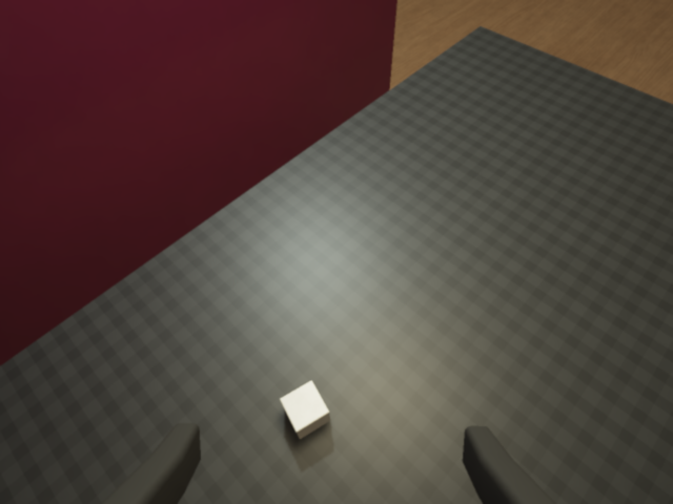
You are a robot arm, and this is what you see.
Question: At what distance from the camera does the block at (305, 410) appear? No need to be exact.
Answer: 34 centimeters, roughly.

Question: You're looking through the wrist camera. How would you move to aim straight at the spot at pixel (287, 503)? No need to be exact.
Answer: Roughly 4 centimeters to the left and 16 centimeters down.

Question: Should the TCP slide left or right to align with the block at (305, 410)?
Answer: Hmm, left.

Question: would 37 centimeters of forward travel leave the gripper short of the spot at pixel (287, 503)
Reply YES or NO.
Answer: NO

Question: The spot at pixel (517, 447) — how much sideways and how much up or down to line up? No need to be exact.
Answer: Move 15 centimeters to the right and 13 centimeters down to align with the spot at pixel (517, 447).

